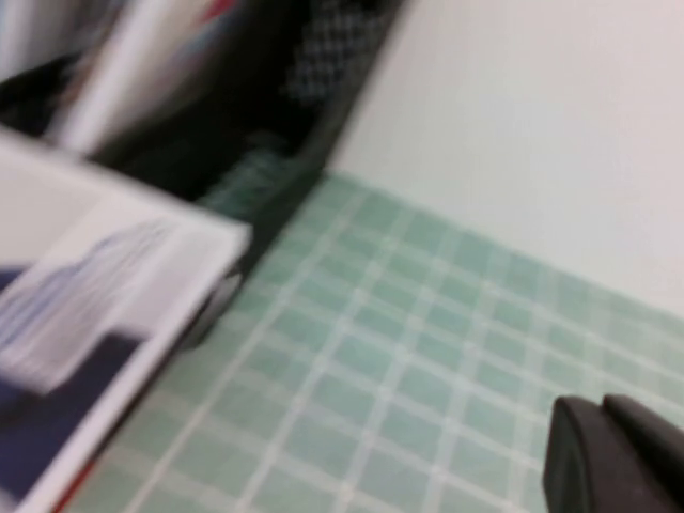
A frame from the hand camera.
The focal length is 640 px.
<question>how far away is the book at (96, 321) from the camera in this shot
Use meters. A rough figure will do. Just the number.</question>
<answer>0.28</answer>
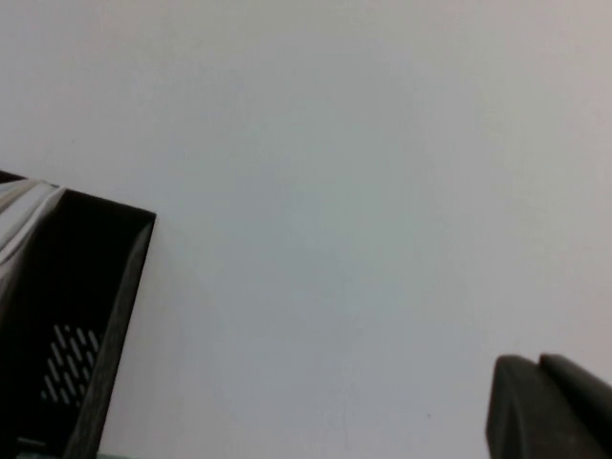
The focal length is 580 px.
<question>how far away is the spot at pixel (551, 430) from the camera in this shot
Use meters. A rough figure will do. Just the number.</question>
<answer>0.09</answer>
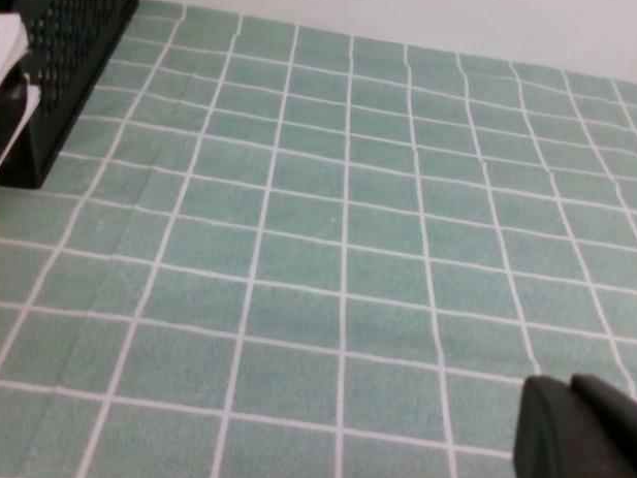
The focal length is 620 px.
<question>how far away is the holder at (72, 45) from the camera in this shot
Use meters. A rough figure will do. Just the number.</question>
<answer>0.36</answer>
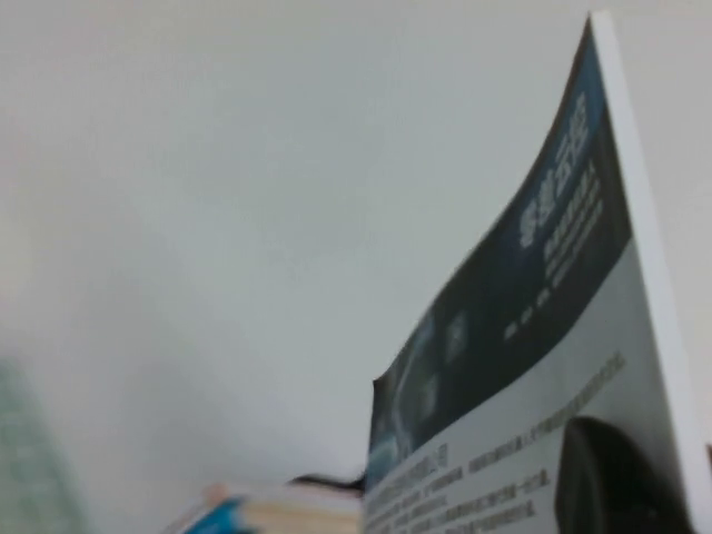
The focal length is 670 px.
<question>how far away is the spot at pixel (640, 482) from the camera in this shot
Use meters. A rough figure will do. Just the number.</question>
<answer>0.09</answer>
